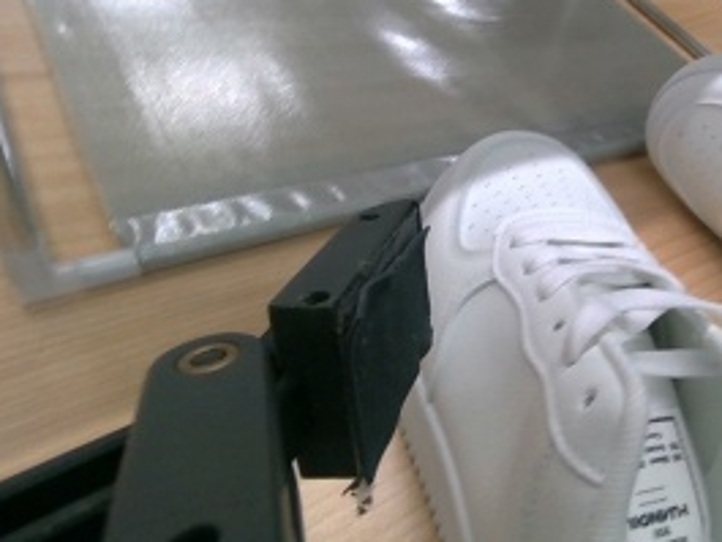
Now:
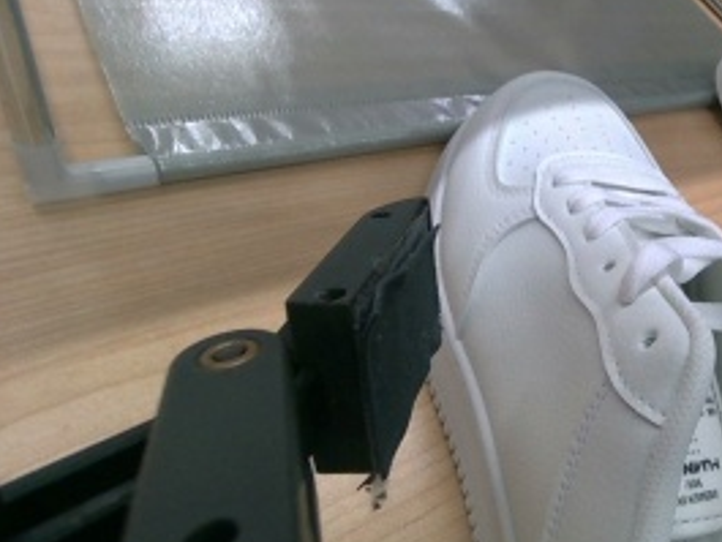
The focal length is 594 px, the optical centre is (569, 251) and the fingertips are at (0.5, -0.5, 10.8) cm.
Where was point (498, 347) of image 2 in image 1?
[463, 409]
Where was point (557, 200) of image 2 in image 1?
[513, 261]
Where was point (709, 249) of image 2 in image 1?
[659, 299]
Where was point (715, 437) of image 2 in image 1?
[682, 482]
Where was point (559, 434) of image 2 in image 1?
[515, 496]
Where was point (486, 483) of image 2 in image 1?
out of view
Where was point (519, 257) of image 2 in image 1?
[479, 320]
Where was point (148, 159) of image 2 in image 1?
[130, 251]
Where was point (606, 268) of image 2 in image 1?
[555, 328]
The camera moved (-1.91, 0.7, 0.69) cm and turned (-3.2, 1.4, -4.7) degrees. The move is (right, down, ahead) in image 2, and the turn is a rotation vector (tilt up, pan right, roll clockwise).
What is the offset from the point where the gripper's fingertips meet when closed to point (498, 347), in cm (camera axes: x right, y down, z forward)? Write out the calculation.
In image 1: (463, 409)
Lens distortion: small
Corrected for the turn = (463, 409) rotated by (3.2, -1.4, 4.7) degrees = (438, 365)
Disparity in x = 438 − 498 = -60 px
Pixels from centre = 438 − 569 = -131 px
Depth = (focal length × move right − pixels from centre × move ahead) ÷ disparity = (594 × (-1.91) − (-131) × 0.69) ÷ (-60) = (-1134.54 − (-90.39)) ÷ (-60) = -1044.15 ÷ (-60) = 17.4 cm
Right of the camera = (x − centre x) × depth ÷ focal length = (498 − 569) × 17.4 ÷ 594 = -2.1 cm
Down from the camera = (y − centre y) × depth ÷ focal length = (347 − 251) × 17.4 ÷ 594 = 2.8 cm
Offset = (right, down, depth) − fingertips = (-2.1, 2.8, 17.4) − (0.5, -0.5, 10.8) = (-2.6, 3.3, 6.6) cm
Between the fingers? no
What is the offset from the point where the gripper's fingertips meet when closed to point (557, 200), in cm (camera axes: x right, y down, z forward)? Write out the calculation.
In image 1: (513, 261)
Lens distortion: small
Corrected for the turn = (513, 261) rotated by (3.2, -1.4, 4.7) degrees = (499, 223)
Disparity in x = 499 − 557 = -58 px
Pixels from centre = 499 − 569 = -70 px
Depth = (focal length × move right − pixels from centre × move ahead) ÷ disparity = (594 × (-1.91) − (-70) × 0.69) ÷ (-58) = (-1134.54 − (-48.3)) ÷ (-58) = -1086.24 ÷ (-58) = 18.7 cm
Right of the camera = (x − centre x) × depth ÷ focal length = (557 − 569) × 18.7 ÷ 594 = -0.4 cm
Down from the camera = (y − centre y) × depth ÷ focal length = (200 − 251) × 18.7 ÷ 594 = -1.6 cm
Offset = (right, down, depth) − fingertips = (-0.4, -1.6, 18.7) − (0.5, -0.5, 10.8) = (-0.9, -1.1, 7.9) cm
Between the fingers? no
